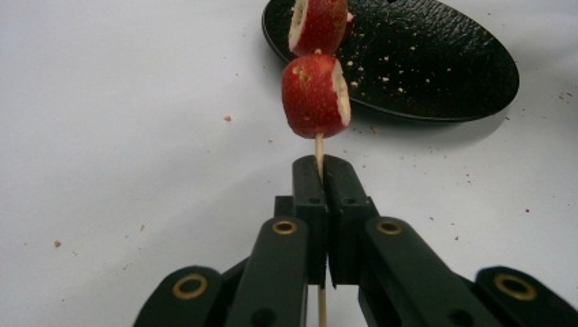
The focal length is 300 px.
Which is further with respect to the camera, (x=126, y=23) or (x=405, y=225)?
(x=126, y=23)

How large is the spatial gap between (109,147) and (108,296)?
0.271ft

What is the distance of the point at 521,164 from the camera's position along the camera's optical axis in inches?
7.77

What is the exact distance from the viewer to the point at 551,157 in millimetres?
206

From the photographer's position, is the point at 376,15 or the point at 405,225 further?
the point at 376,15

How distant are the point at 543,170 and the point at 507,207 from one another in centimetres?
5.1

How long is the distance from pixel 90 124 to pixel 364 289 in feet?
0.584

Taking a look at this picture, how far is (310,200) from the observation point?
0.080 m

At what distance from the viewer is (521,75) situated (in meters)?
0.272

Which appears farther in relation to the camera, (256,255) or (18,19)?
(18,19)

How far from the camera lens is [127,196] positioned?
148 millimetres

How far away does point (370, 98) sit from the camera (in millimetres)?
190

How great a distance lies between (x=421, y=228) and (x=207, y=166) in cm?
12.1

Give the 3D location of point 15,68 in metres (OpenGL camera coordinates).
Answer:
(-0.183, 0.063, -0.196)

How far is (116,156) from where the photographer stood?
163 millimetres

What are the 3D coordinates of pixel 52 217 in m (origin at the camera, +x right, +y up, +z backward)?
(-0.111, -0.025, -0.137)

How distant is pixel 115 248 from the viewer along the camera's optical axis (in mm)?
132
